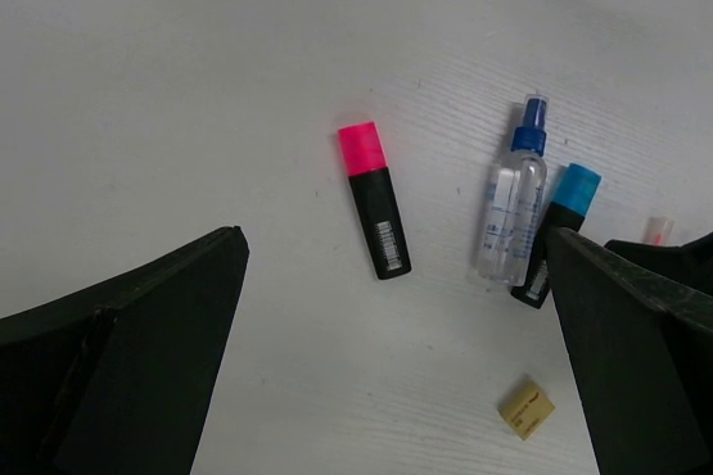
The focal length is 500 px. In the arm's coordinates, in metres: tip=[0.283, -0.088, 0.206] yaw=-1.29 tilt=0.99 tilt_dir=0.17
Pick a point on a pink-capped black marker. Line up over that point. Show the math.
Pink-capped black marker: at (369, 179)
Going straight down, the gripper lands at: (360, 232)
Error right in the image ≈ 0.005 m
Error up in the image ≈ 0.035 m
Image right, in the arm's axes = (cos(yaw), sin(yaw)) = (cos(-1.29), sin(-1.29)) = (0.277, -0.961)
Image up, in the arm's axes = (-sin(yaw), cos(yaw)) = (0.961, 0.277)
Move = error right × image right + error up × image up = 0.005 × (0.277, -0.961) + 0.035 × (0.961, 0.277) = (0.035, 0.005) m
Target = tip + move = (0.283, -0.088) + (0.035, 0.005) = (0.318, -0.083) m
Length of the move = √(0.035² + 0.005²) = 0.035 m
Lined up before moving (within 0.02 m)? 0.035 ≥ 0.02, so no
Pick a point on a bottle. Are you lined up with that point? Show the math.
Bottle: at (518, 182)
Going straight down, the gripper lands at: (360, 232)
Error right in the image ≈ 0.105 m
Error up in the image ≈ 0.033 m
Image right, in the arm's axes = (cos(yaw), sin(yaw)) = (cos(-1.29), sin(-1.29)) = (0.277, -0.961)
Image up, in the arm's axes = (-sin(yaw), cos(yaw)) = (0.961, 0.277)
Move = error right × image right + error up × image up = 0.105 × (0.277, -0.961) + 0.033 × (0.961, 0.277) = (0.061, -0.092) m
Target = tip + move = (0.283, -0.088) + (0.061, -0.092) = (0.344, -0.180) m
Length of the move = √(0.061² + (-0.092)²) = 0.110 m
Lined up (within 0.02 m)? 0.110 ≥ 0.02, so no
